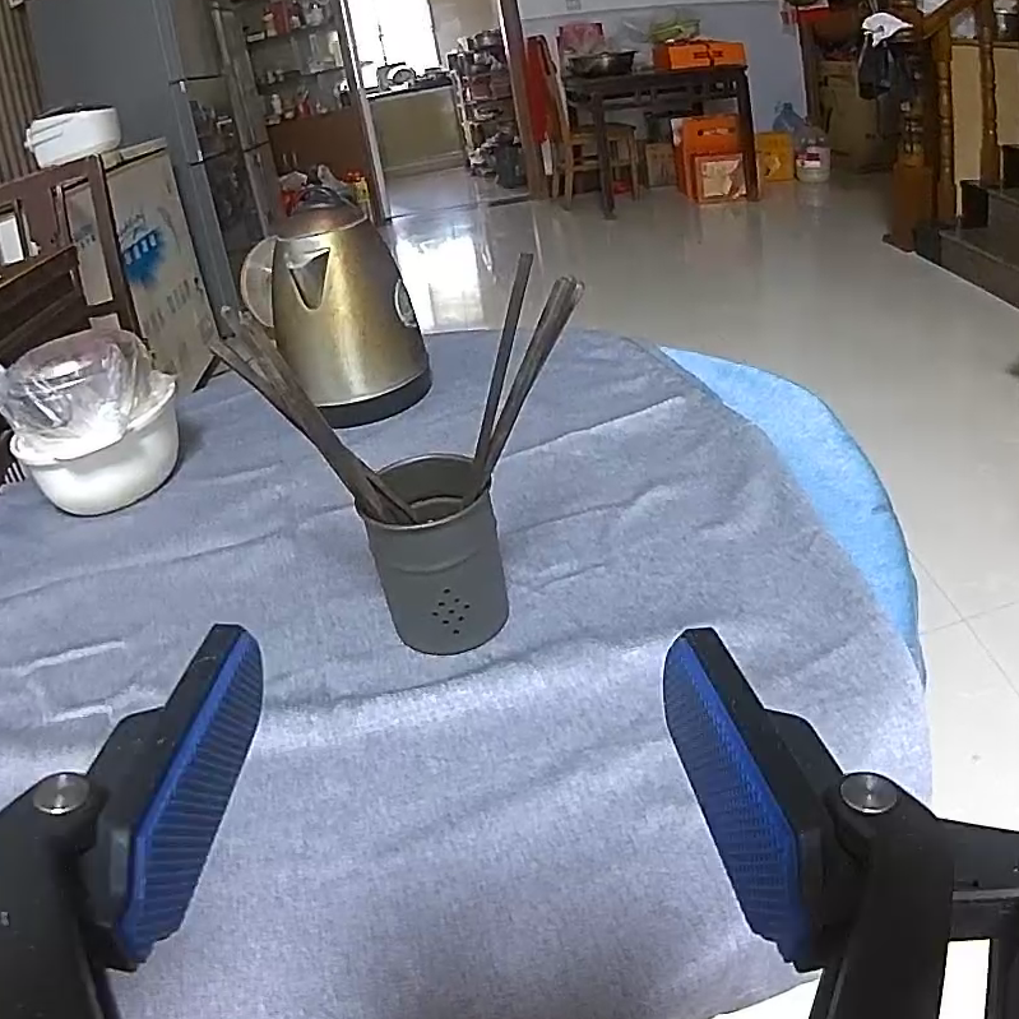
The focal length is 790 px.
Prompt: width check, the grey metal utensil holder vs 5 cm: is it wider
Response: yes

Prompt: Please estimate the real-world length of the grey metal utensil holder, taking its longest visible dimension. In cm, please.
Response: 12.1 cm end to end.

Prompt: Which of these is closer to the viewer: the grey metal utensil holder or the brass kettle?
Response: Should be the grey metal utensil holder.

Prompt: What's the spatial distance between the brass kettle seen at (325, 286) and the grey metal utensil holder seen at (439, 568)? In cm, please.
Response: That's roughly 37.8 cm.

